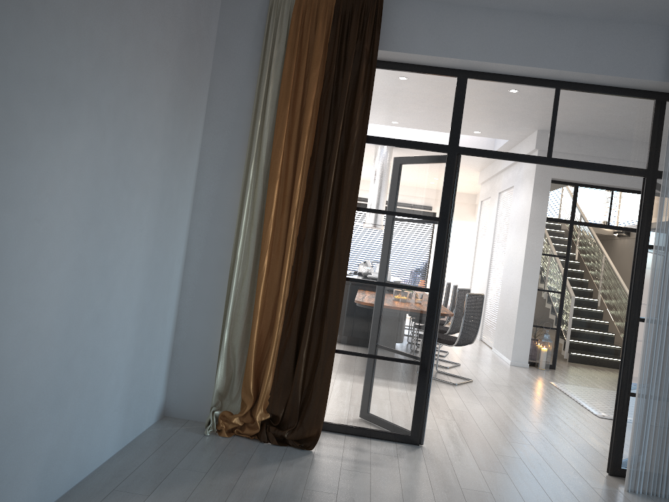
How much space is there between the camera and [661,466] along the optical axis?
3741mm

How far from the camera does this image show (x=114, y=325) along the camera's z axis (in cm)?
303

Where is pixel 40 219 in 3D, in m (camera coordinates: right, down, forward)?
(-1.13, -0.06, 2.23)

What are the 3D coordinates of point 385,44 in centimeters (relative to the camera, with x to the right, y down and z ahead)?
(35, -132, 399)

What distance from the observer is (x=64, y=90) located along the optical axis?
7.46 ft

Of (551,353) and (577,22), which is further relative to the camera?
(551,353)

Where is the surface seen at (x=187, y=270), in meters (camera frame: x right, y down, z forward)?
(-1.02, 0.24, 4.03)

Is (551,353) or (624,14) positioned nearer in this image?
(624,14)

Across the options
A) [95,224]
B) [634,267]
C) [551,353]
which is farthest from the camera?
[551,353]

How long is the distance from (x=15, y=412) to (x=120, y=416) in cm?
108

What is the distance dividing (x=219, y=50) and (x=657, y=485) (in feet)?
13.6

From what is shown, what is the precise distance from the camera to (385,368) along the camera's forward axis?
415 cm

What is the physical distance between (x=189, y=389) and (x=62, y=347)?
160cm

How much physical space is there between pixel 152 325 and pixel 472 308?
13.0 feet

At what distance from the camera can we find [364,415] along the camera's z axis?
415 cm

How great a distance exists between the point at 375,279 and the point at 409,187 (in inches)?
27.6

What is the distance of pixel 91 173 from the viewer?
2572 millimetres

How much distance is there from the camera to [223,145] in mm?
4042

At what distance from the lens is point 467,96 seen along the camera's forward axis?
13.7 feet

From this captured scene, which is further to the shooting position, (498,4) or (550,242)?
(550,242)

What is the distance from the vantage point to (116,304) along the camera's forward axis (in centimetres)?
302

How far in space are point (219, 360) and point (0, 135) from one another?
7.44 feet

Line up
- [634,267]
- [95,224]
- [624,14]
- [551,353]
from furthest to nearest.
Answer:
[551,353], [634,267], [624,14], [95,224]
